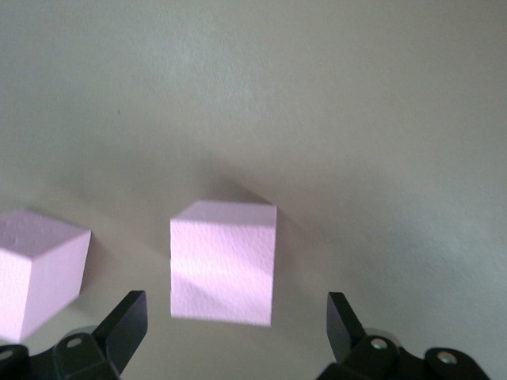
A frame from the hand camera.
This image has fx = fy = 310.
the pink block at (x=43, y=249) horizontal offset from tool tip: Left: 13 centimeters.
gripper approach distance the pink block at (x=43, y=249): 4 centimeters.
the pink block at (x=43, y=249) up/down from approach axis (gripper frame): Up: 2 centimeters.
